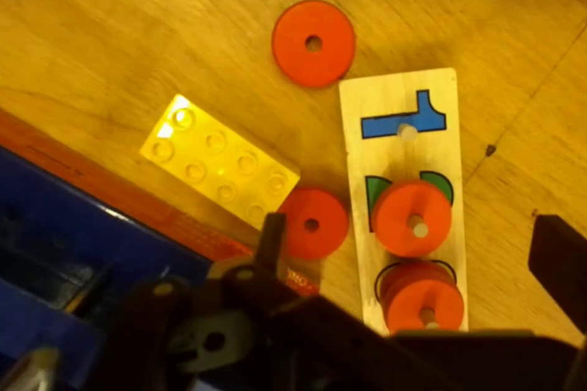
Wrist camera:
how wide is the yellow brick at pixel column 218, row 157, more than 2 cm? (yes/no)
Yes.
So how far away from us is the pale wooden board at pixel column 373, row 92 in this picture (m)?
0.199 m.
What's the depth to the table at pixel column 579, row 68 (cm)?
21.5 cm.
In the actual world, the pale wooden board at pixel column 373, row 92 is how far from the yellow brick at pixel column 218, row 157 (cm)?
7.3 cm.
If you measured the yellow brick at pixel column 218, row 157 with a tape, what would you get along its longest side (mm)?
62 mm.
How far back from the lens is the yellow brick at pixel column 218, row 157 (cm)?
19.4 cm.
